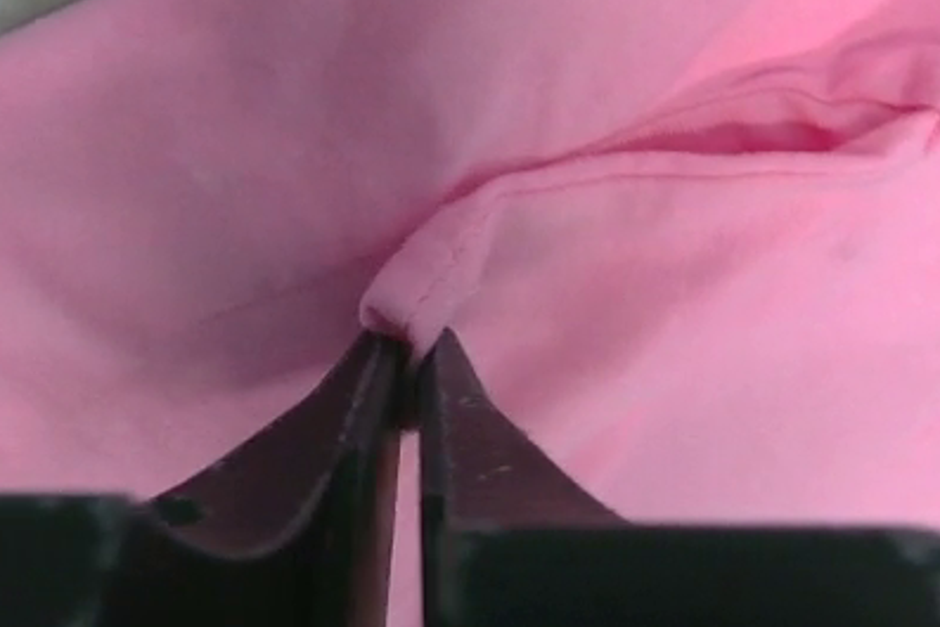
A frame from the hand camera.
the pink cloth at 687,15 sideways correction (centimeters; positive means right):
4
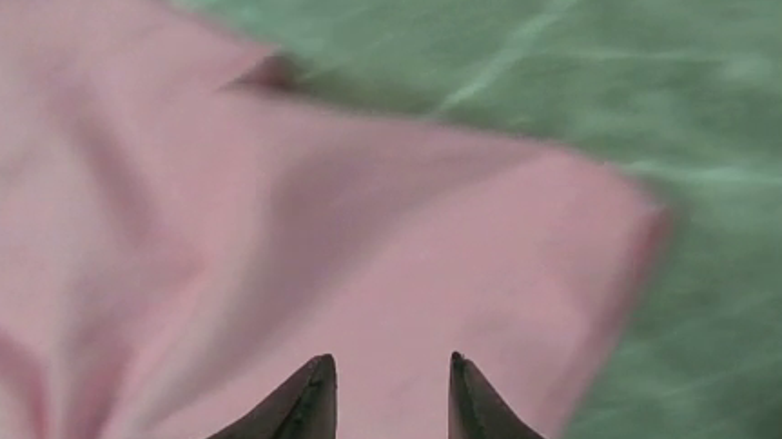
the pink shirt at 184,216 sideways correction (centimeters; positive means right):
-7
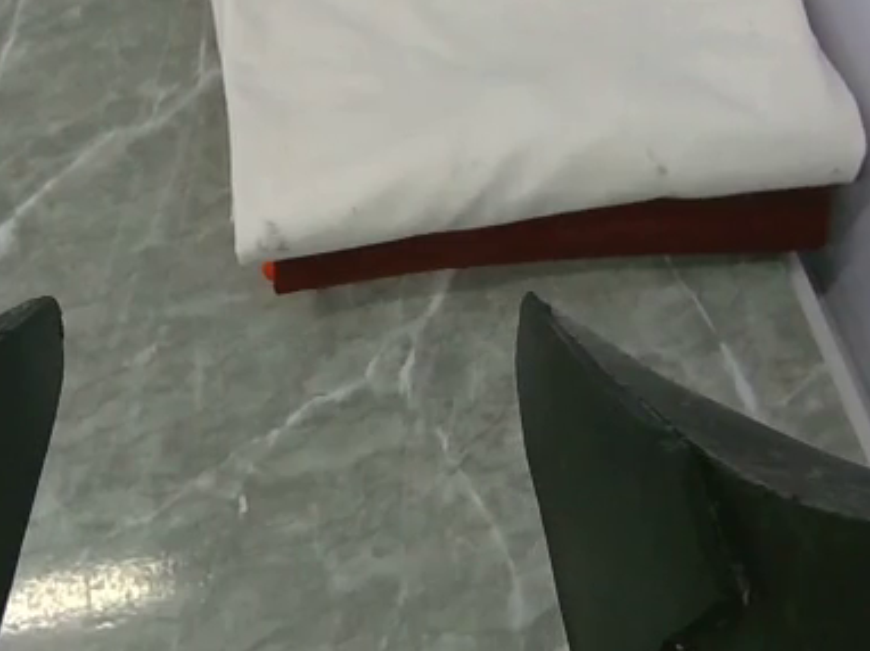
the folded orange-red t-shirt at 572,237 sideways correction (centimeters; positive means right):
12
